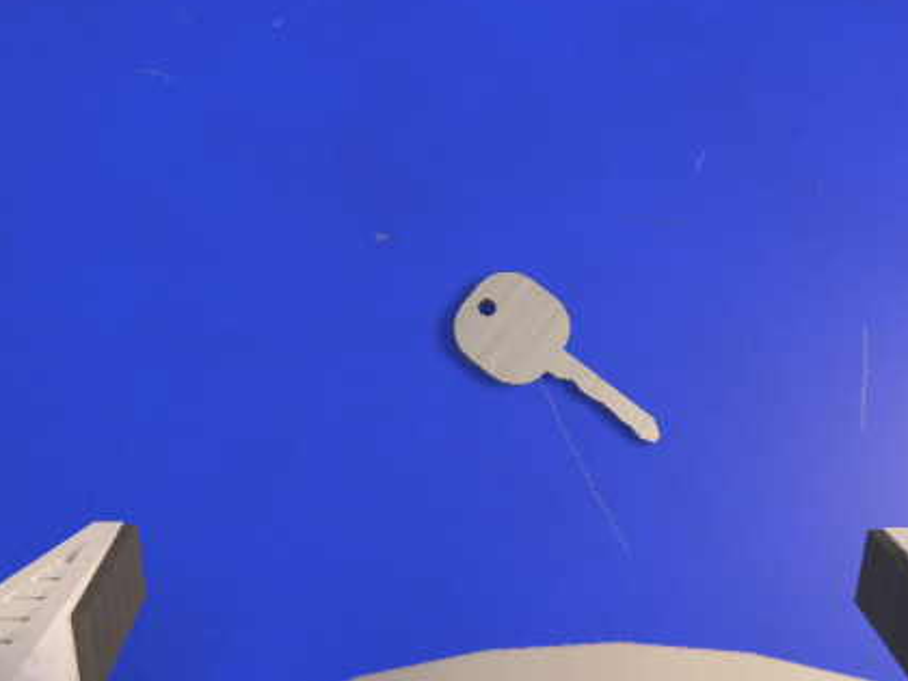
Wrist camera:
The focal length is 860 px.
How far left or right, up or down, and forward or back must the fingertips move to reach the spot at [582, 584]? 2.3 centimetres right; 5.1 centimetres down; 6.2 centimetres forward
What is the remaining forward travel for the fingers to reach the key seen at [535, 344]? roughly 8.9 centimetres
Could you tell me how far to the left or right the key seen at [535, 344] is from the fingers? 1.5 centimetres right
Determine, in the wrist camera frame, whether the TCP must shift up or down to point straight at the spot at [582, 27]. up
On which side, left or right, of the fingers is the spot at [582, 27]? right
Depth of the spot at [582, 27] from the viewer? roughly 21.4 centimetres
